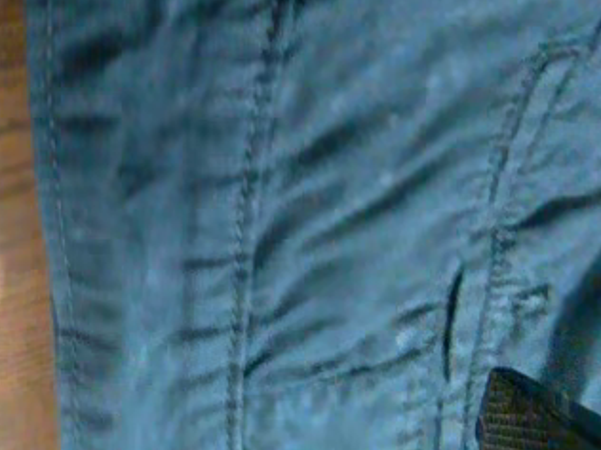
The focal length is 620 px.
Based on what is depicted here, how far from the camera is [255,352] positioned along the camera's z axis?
0.488 ft

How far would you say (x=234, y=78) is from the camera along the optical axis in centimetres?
11.4

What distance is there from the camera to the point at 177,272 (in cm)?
12.6

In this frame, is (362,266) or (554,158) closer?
(362,266)

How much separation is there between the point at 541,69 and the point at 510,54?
1.5 centimetres

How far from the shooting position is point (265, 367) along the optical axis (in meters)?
0.154

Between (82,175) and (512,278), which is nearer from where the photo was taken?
(82,175)

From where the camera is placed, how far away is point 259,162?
0.412 ft

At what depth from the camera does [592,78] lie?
187 mm

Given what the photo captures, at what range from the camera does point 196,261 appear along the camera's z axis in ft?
0.418

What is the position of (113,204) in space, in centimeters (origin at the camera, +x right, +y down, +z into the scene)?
(-3.5, -0.4, 11.1)

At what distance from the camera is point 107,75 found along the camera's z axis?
0.100 meters

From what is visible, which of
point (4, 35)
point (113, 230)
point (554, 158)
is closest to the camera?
point (4, 35)

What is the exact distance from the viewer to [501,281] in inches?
8.12

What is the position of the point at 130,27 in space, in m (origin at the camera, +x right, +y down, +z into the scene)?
(-0.029, -0.033, 0.099)

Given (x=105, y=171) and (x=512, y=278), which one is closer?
(x=105, y=171)

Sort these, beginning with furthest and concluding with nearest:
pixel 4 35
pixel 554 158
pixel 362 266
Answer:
pixel 554 158 → pixel 362 266 → pixel 4 35

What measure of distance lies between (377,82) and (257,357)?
6.9cm

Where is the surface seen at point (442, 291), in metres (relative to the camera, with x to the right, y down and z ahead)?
(0.039, 0.019, 0.189)

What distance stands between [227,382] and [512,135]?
0.100 metres

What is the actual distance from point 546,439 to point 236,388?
0.080 meters

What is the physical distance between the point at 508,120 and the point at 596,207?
2.72 inches
